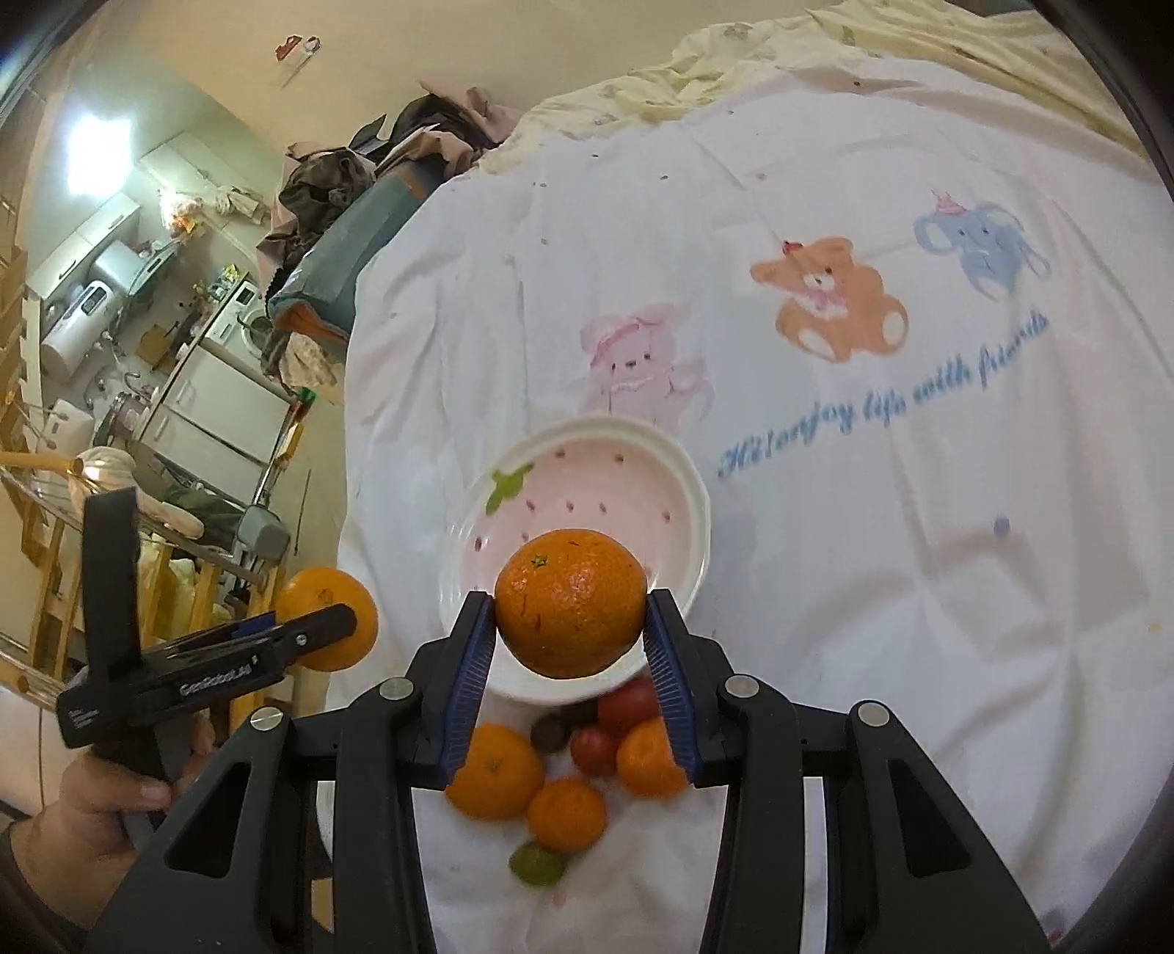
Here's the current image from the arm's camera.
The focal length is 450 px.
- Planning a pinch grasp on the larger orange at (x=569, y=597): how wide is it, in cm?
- Maybe 3.6 centimeters.
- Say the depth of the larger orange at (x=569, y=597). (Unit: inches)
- Depth: 4.0 inches.
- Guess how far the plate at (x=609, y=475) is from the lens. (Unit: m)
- Looks like 0.321 meters.
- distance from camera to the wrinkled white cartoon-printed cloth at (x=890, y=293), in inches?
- The depth is 9.6 inches.
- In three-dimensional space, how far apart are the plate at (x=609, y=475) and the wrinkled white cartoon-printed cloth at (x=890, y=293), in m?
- Around 0.253 meters, point to point.
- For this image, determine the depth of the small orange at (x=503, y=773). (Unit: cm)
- Estimated at 21.4 centimeters.
